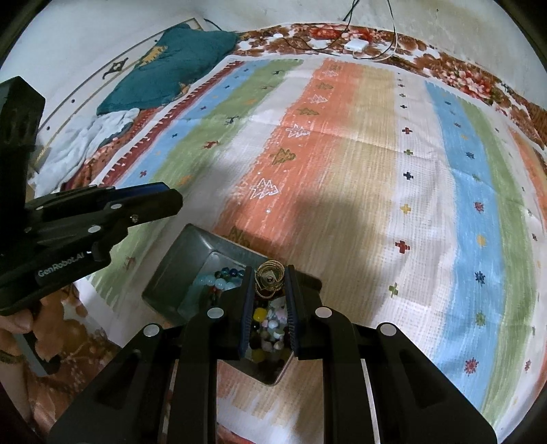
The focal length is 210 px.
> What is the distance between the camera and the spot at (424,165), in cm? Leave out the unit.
25.8
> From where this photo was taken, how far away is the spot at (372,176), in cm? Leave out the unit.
26.8
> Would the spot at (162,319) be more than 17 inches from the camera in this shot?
No
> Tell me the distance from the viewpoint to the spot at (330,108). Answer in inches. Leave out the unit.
14.4
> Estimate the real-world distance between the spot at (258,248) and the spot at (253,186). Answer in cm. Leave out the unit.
9.3
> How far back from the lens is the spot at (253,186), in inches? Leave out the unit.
11.4
